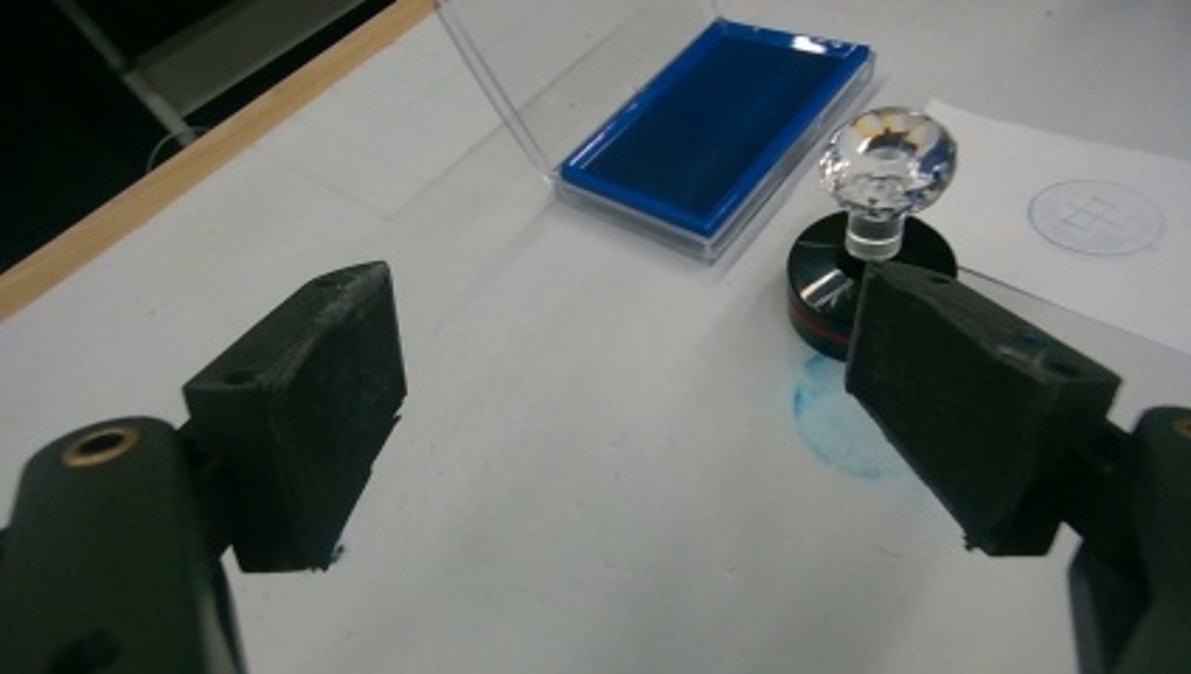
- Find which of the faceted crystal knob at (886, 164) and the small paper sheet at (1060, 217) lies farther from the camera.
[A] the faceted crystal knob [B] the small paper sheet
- [B] the small paper sheet
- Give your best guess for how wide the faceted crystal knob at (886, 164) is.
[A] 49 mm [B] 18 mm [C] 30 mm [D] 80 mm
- [C] 30 mm
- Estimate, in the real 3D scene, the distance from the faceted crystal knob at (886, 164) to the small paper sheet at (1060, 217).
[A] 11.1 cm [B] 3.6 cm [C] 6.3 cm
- [A] 11.1 cm
